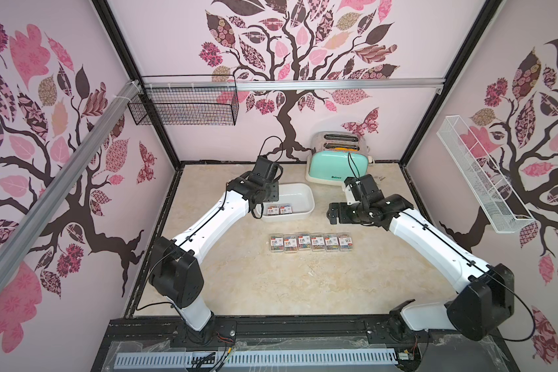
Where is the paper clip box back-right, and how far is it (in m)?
(318, 240), 0.933 m
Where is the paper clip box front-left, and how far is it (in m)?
(276, 240), 0.931 m
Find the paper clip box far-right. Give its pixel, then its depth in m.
(303, 239), 0.933 m
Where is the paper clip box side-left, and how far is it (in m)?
(291, 241), 0.930 m
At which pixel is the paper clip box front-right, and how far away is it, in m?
(345, 244), 0.928 m
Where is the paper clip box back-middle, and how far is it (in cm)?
(332, 239), 93.0 cm
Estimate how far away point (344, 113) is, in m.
1.07
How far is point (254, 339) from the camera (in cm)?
74.6
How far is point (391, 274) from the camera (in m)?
0.88
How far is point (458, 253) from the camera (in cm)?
45.6
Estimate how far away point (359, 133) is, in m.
1.16
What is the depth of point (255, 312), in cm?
80.2
